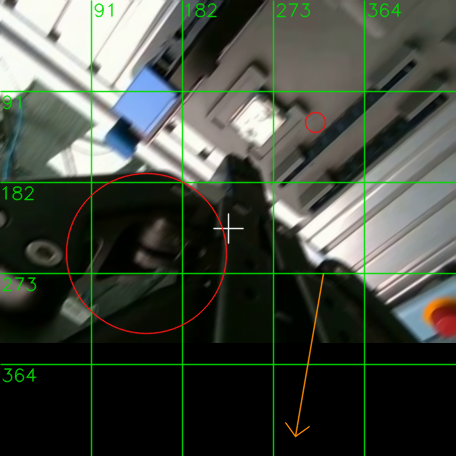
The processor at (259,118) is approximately 3.3 cm in width.
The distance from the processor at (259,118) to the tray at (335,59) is 7.3 cm.
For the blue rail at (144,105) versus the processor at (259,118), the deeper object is the processor.
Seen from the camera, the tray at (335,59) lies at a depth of 31.6 cm.
